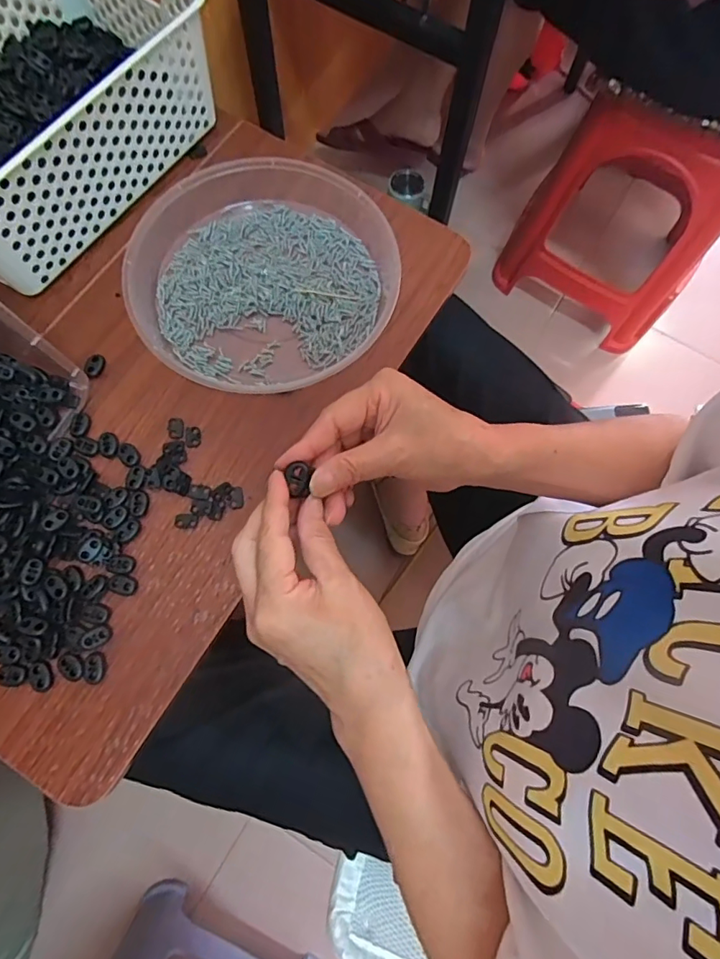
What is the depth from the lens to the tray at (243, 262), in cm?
44.9
